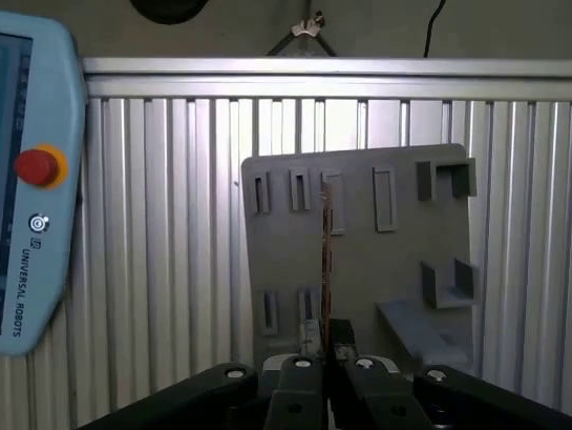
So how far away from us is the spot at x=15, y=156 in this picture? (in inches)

The camera is 13.9 in from the spot at x=15, y=156.

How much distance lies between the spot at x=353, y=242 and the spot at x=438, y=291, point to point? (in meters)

roughly 0.085 m

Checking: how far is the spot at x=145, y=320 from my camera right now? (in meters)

The spot at x=145, y=320 sits about 0.398 m away.

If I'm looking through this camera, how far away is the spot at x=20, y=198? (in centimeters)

Around 35.3 cm.

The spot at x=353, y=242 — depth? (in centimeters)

38.4 cm from the camera.

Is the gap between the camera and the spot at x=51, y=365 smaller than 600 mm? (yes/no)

yes

